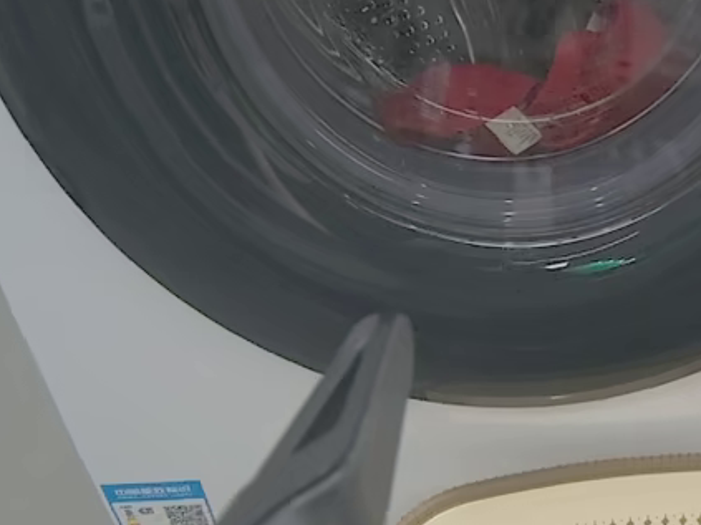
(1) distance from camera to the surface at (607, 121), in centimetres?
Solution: Roughly 45.1 centimetres.
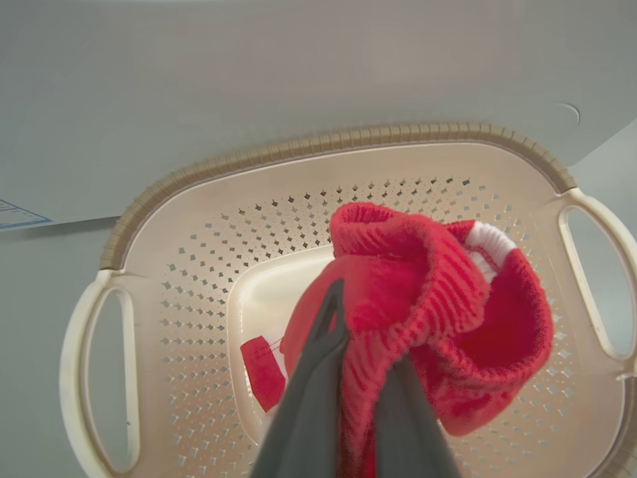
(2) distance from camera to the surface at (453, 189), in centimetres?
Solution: Roughly 21.4 centimetres.
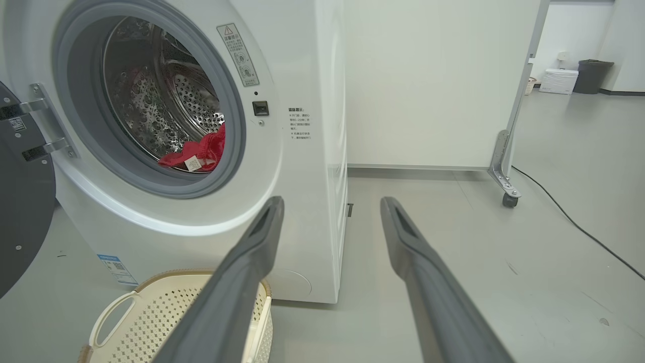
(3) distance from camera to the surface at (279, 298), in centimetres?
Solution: Roughly 54.3 centimetres.
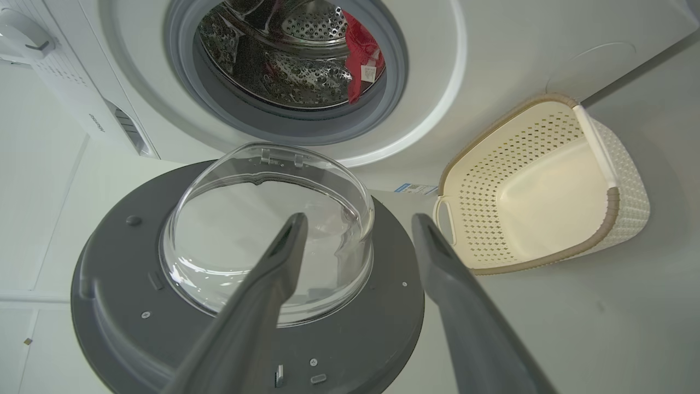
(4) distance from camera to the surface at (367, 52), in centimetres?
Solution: Roughly 41.6 centimetres.
